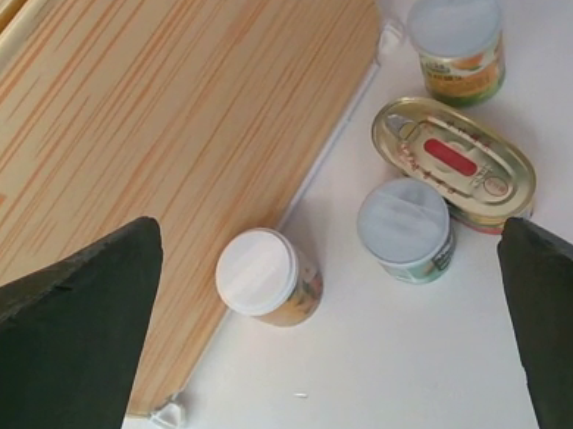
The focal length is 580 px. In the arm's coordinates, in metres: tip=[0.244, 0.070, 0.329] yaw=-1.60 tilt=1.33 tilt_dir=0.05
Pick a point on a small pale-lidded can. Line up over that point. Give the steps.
Small pale-lidded can: at (265, 276)
Going straight down, the gripper lands at: (456, 354)
Error right in the image ~ -0.130 m
Error up in the image ~ 0.052 m
Image right, in the arm's axes = (cos(yaw), sin(yaw)) = (cos(-1.60), sin(-1.60)) = (-0.029, -1.000)
Image up, in the arm's axes = (-sin(yaw), cos(yaw)) = (1.000, -0.029)
Move = error right * image right + error up * image up = -0.130 * (-0.029, -1.000) + 0.052 * (1.000, -0.029) = (0.056, 0.128) m
Target = tip + move = (0.244, 0.070) + (0.056, 0.128) = (0.300, 0.198) m
Length of the move = sqrt(0.056**2 + 0.128**2) = 0.140 m
Lined up already (within 0.02 m)? 0.140 >= 0.02, so no
